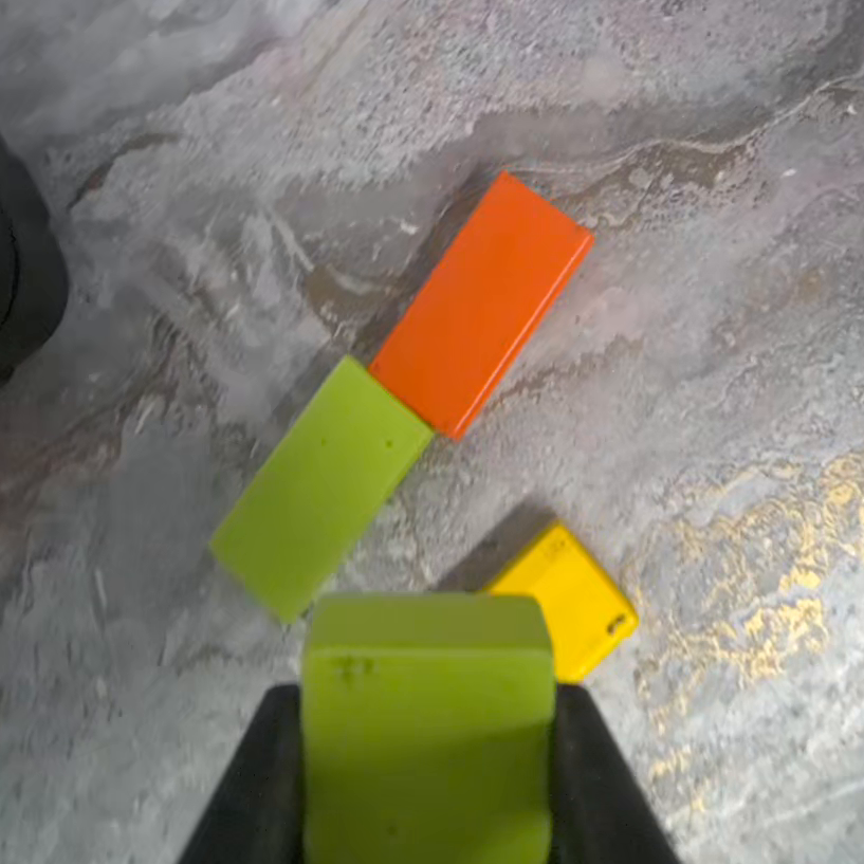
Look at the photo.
* **the orange block located at column 481, row 305 span across (m):** 0.029
* **length of the orange block located at column 481, row 305 (m):** 0.060
* **the orange block located at column 481, row 305 vs the lime-green block located at column 428, row 783 farther:** orange block
